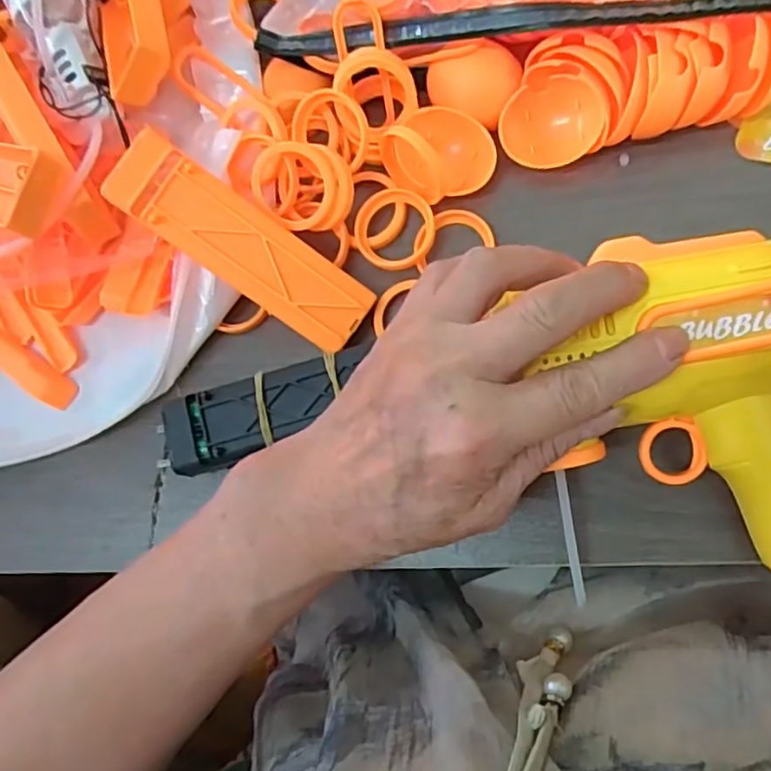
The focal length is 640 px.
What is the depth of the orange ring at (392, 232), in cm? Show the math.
Edge pixels: (353, 229), (437, 229)
True span ≈ 3.7 cm
Apparent span = 437 - 353 = 84 px
Depth = focal length × true span / apparent span = 640 × 3.7 / 84 = 28.2 cm
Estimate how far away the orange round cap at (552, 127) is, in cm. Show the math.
Edge pixels: (498, 121), (608, 121)
True span ≈ 4.8 cm
Apparent span = 608 - 498 = 110 px
Depth = focal length × true span / apparent span = 640 × 4.8 / 110 = 27.9 cm
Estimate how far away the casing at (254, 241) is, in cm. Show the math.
Edge pixels: (120, 159), (356, 327)
True span ≈ 11.9 cm
Apparent span = √((356 - 120)² + (327 - 159)²) = 290 px
Depth = focal length × true span / apparent span = 640 × 11.9 / 290 = 26.3 cm
